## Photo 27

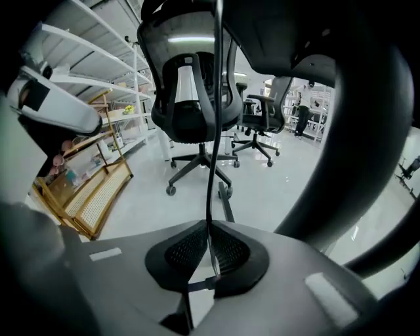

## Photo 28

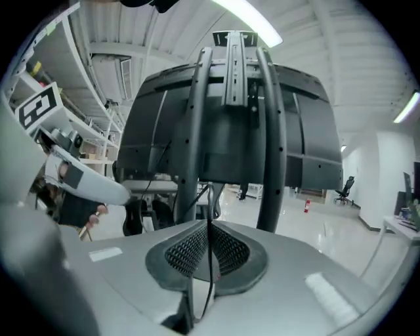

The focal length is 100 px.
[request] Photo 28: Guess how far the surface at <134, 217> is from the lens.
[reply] Somewhere near 56.3 cm.
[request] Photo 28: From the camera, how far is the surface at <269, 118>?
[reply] 20.7 cm, roughly.
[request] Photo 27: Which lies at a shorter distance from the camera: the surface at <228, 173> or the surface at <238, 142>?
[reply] The closer one is the surface at <228, 173>.
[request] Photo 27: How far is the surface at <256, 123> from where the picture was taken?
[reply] 81.8 cm, roughly.
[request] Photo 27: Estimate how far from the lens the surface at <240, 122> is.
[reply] I'd estimate 83.3 cm.
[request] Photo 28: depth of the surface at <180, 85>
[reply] 30.7 cm.
